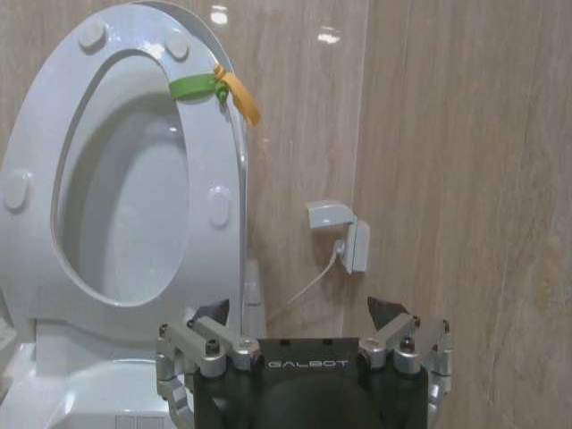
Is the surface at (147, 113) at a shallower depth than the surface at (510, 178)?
no

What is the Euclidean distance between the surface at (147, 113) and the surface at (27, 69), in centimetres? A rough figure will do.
54 cm

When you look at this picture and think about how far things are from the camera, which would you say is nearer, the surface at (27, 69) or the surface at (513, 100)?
the surface at (513, 100)

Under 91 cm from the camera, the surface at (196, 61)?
yes

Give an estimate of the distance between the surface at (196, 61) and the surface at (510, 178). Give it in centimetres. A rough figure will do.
44 cm

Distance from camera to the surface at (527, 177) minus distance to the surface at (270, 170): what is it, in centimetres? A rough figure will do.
-52 cm

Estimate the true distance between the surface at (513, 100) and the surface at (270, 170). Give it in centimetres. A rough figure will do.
59 cm

